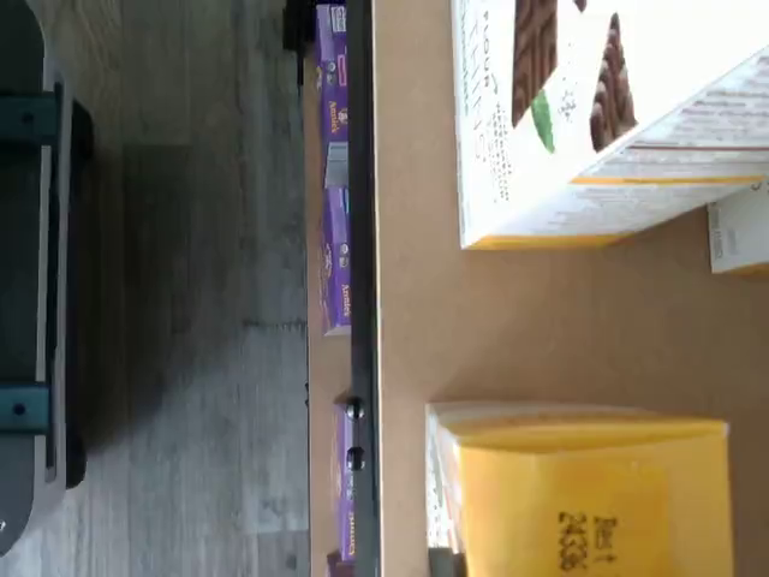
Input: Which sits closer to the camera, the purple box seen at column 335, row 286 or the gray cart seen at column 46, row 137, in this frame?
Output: the gray cart
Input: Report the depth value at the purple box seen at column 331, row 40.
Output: 724 mm
